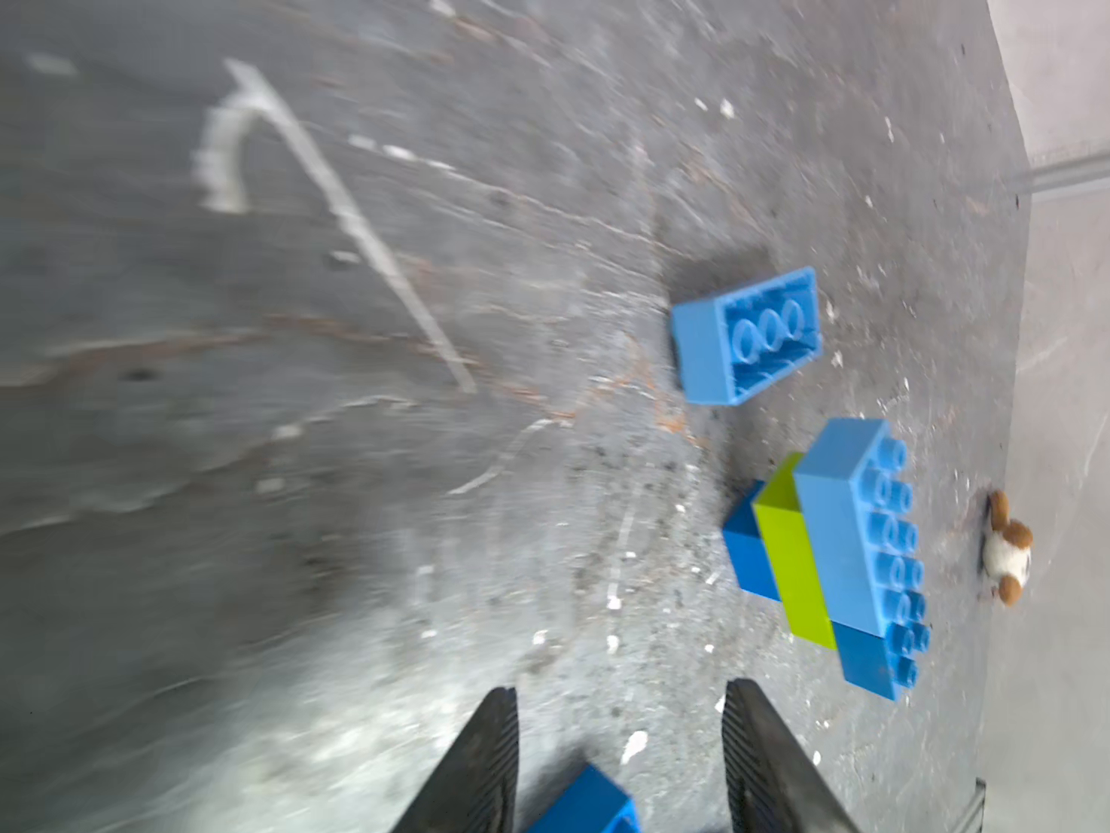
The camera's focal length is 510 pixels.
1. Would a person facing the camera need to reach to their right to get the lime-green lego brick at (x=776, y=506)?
no
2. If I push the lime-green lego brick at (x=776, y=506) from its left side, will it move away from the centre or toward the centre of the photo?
away from the centre
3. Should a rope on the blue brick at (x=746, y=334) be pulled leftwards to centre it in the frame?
yes
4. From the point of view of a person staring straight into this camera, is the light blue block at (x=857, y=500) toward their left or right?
left
